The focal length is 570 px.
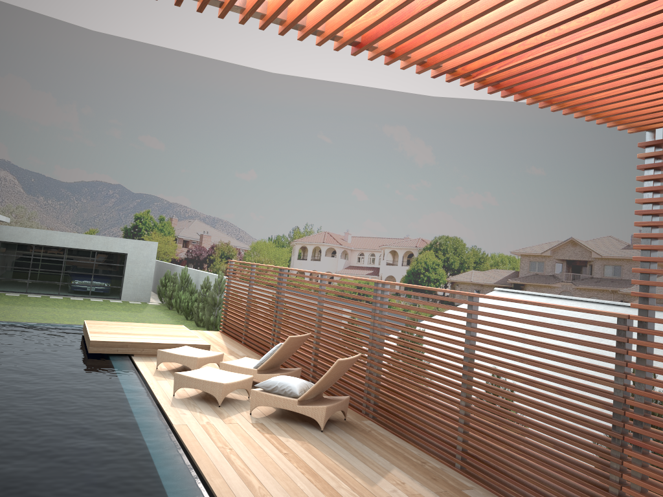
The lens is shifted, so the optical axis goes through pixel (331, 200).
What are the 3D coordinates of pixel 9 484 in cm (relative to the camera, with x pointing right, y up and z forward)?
(-241, -213, 429)

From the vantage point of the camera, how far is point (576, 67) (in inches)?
126

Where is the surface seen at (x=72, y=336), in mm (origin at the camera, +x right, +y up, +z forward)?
(-4986, -2622, 11001)

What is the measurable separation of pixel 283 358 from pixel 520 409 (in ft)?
13.9

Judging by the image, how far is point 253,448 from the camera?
5.64m

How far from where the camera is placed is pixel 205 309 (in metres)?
17.6

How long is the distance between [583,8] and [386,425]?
224 inches

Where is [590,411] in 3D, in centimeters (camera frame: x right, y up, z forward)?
(200, -162, 440)

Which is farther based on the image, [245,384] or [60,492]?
[245,384]

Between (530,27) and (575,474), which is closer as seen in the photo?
(530,27)

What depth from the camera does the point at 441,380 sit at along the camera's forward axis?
6006mm

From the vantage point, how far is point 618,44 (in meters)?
2.84

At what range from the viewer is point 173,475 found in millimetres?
4779

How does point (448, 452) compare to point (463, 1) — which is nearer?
point (463, 1)

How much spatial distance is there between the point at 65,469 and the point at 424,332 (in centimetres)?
379

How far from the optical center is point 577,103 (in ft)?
12.3

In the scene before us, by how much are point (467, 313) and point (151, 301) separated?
23.5 metres

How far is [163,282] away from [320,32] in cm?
2405

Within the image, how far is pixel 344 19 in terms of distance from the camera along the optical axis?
114 inches

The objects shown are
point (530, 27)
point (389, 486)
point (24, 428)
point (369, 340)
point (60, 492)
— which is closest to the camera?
point (530, 27)

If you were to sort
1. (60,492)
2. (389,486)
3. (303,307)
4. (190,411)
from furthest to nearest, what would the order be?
(303,307) → (190,411) → (389,486) → (60,492)

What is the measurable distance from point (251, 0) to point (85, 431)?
15.7 feet

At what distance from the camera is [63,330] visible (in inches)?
458
